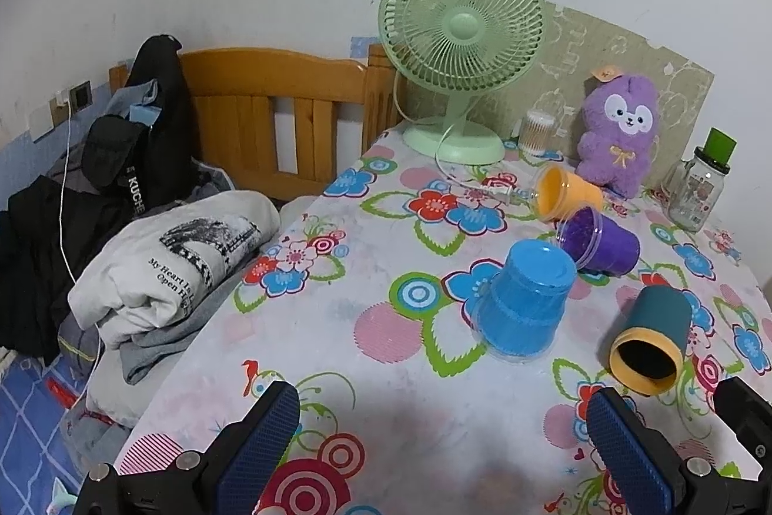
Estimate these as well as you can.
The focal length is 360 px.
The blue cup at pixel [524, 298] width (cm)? 6.4 centimetres
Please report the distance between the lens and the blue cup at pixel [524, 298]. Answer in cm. 24.9 centimetres
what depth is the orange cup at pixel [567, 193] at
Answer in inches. 15.8 inches
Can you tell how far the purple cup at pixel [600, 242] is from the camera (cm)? 33.4 centimetres
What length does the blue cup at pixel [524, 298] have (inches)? 3.8 inches
